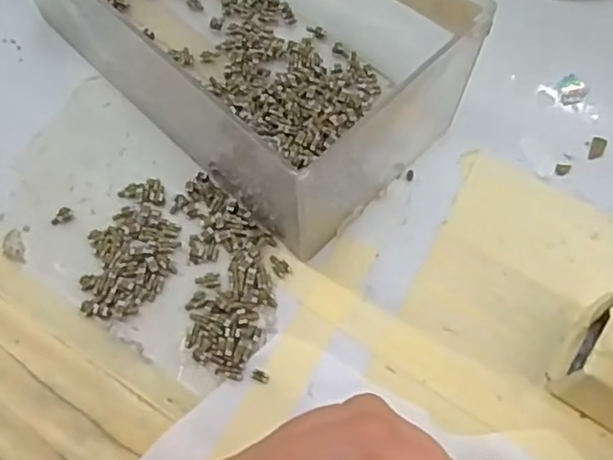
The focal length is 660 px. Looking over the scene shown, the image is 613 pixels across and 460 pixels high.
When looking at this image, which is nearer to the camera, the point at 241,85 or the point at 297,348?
the point at 297,348

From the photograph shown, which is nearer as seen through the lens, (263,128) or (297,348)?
(297,348)

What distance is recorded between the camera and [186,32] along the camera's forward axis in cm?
28.8

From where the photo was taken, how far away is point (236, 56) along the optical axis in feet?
0.916

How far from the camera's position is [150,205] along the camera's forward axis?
0.833 ft

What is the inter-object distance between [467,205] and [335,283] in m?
0.059

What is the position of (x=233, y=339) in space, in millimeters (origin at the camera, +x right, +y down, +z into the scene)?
(-26, 37, 232)

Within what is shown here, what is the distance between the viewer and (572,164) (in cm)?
26.2

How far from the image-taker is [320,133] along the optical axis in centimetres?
26.0

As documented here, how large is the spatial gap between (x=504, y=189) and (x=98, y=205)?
0.519 ft

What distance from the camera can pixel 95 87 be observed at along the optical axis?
28.1 centimetres

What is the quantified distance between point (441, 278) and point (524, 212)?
0.042 meters

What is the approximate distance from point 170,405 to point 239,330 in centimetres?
3.3

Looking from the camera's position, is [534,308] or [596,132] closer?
[534,308]

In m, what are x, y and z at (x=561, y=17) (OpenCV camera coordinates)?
(0.114, -0.095, 0.292)

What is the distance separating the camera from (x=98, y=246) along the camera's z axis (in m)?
0.247

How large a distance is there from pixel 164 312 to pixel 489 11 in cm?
15.1

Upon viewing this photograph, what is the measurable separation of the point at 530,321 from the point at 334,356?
6.9 centimetres

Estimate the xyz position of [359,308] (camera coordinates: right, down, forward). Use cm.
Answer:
(1.8, 2.7, 24.0)

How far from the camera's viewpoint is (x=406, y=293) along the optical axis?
0.794ft

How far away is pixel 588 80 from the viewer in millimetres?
279
